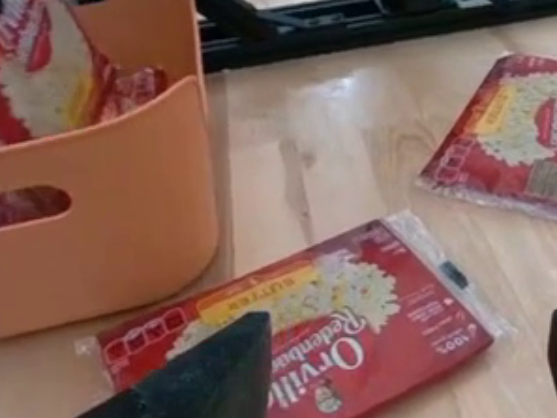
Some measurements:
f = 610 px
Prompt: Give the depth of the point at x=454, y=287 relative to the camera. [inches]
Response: Depth: 11.4 inches.

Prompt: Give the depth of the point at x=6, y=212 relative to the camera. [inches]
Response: Depth: 11.0 inches.

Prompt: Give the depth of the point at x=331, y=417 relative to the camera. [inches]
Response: Depth: 9.6 inches.

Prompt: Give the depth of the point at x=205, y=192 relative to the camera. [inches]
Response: Depth: 12.0 inches.

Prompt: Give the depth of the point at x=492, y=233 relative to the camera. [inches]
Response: Depth: 12.9 inches.

